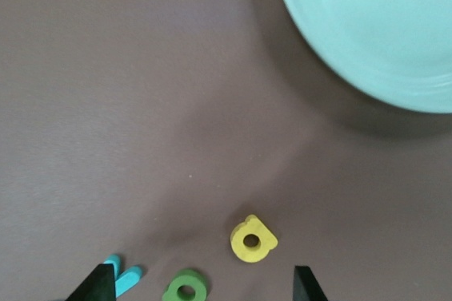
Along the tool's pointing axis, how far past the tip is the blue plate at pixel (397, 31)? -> The blue plate at pixel (397, 31) is 3.3 cm ahead.
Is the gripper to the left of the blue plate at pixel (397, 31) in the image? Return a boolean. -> True
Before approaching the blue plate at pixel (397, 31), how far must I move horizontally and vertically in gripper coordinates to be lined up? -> The sideways and vertical offset from the gripper's axis to the blue plate at pixel (397, 31) is 11.2 cm right and 13.4 cm up.
